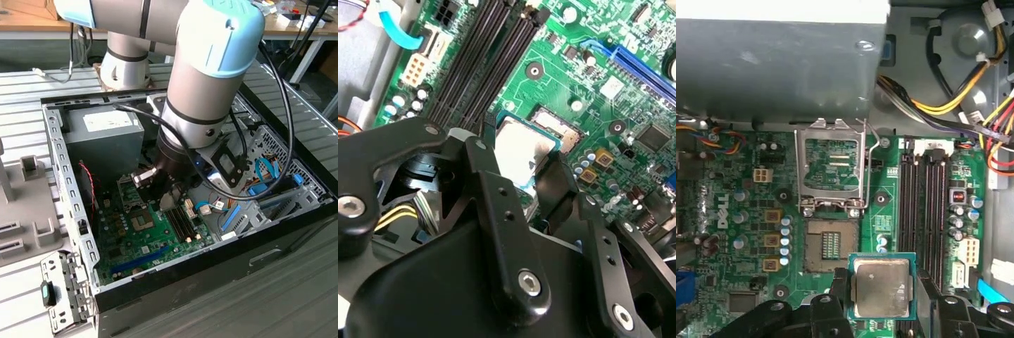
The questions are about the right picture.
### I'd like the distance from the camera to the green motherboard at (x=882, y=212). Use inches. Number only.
8.5

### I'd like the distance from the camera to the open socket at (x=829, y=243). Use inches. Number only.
8.4

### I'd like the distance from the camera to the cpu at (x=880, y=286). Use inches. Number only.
6.1

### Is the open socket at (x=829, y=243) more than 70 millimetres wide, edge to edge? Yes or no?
No.

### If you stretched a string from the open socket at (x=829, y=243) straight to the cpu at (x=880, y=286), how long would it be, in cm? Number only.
6.9

